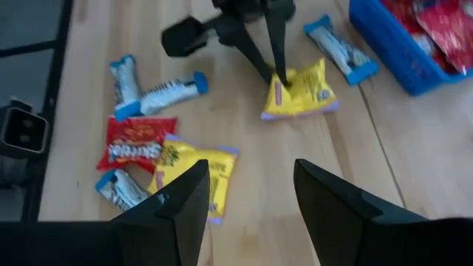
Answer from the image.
> If the red candy near (135, 136) drifted to the left in the image, would it gain clearance from the yellow candy near (309, 98)?
(A) no
(B) yes
(B)
> Hooking the red candy near (135, 136) and towing it rightward across the picture would take it which way, away from the centre or toward the centre?
(A) away from the centre
(B) toward the centre
(B)
